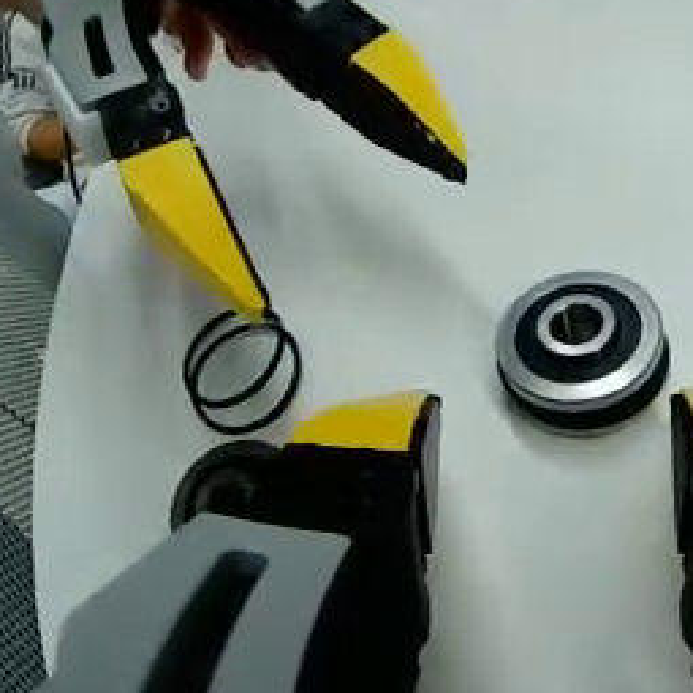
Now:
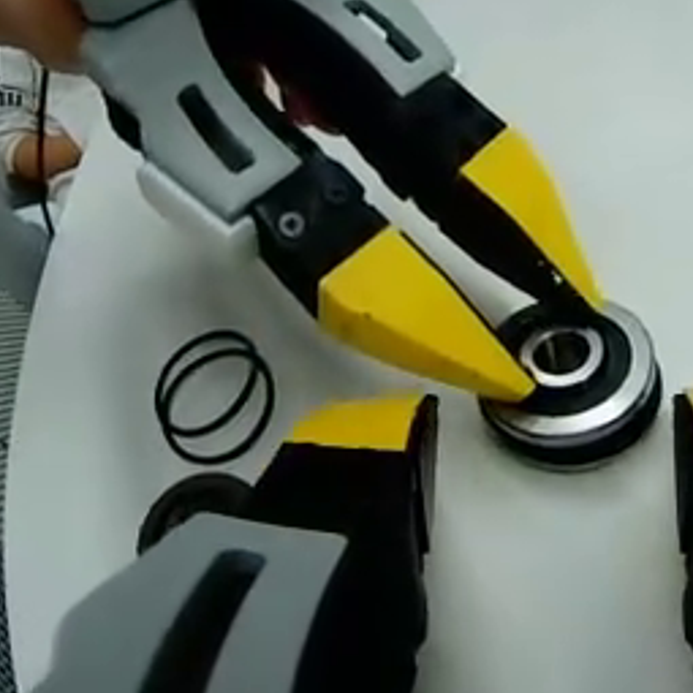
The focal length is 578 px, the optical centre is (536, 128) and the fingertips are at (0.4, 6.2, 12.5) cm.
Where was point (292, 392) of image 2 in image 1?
[317, 364]
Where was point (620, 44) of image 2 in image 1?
[630, 28]
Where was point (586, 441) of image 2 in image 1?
[598, 407]
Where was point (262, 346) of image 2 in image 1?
[287, 320]
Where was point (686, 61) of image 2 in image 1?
out of view
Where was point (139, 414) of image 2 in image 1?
[168, 387]
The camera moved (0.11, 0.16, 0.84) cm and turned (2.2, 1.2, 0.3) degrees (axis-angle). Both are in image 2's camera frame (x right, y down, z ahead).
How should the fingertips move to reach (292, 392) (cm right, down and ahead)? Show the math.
Match in image 1: (317, 364)
Lens distortion: too large to triangulate
Depth ≈ 14.5 cm
Right of the camera ≈ -7.1 cm
Down from the camera ≈ 7.7 cm
Offset = (right, down, depth) − fingertips = (-7.1, 7.7, 14.5) − (0.4, 6.2, 12.5) = (-7.5, 1.5, 2.0) cm
Between the fingers? no
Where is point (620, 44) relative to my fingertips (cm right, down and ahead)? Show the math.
Match in image 1: (630, 28)
Lens distortion: small
Without the rotation = (630, 28) rotated by (-2.2, -1.2, -0.3) degrees = (617, 51)
Disparity in y = 51 − 44 = 7 px, too small to triangulate
Depth ≈ 32.4 cm
Right of the camera = (x − centre x) × depth / focal length = (620 − 536) × 32.4 / 578 = 4.7 cm
Down from the camera = (y − centre y) × depth / focal length = (44 − 128) × 32.4 / 578 = -4.7 cm
Offset = (right, down, depth) − fingertips = (4.7, -4.7, 32.4) − (0.4, 6.2, 12.5) = (4.3, -10.9, 19.9) cm
Between the fingers? no
